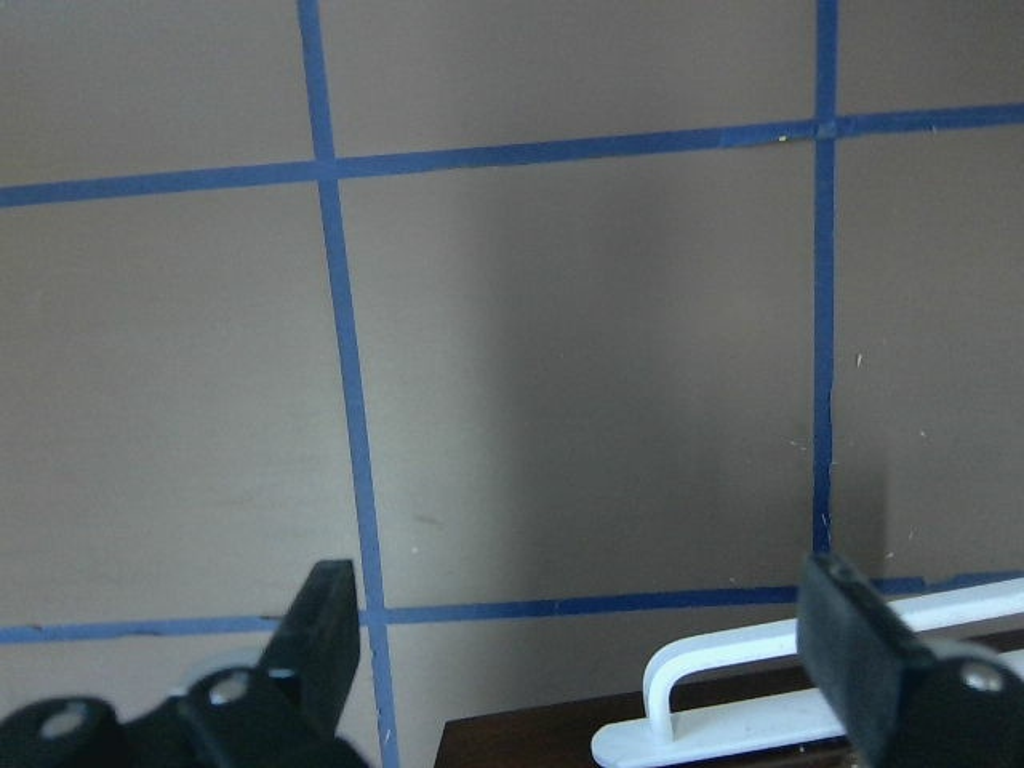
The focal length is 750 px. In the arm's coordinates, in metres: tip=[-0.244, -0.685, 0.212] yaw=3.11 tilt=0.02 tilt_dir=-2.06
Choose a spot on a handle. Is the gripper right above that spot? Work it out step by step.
Handle: at (800, 704)
Where the gripper would land: (553, 375)
Error right in the image ≈ 0.085 m
Error up in the image ≈ -0.097 m
Image right, in the arm's axes = (cos(yaw), sin(yaw)) = (cos(3.11), sin(3.11)) = (-1.000, 0.032)
Image up, in the arm's axes = (-sin(yaw), cos(yaw)) = (-0.032, -1.000)
Move = error right · image right + error up · image up = 0.085 · (-1.000, 0.032) + (-0.097) · (-0.032, -1.000) = (-0.082, 0.100) m
Goal = tip + move = (-0.244, -0.685) + (-0.082, 0.100) = (-0.326, -0.585) m
Length of the move = √((-0.082)² + 0.100²) = 0.129 m
Lined up (within 0.02 m)? 0.129 ≥ 0.02, so no
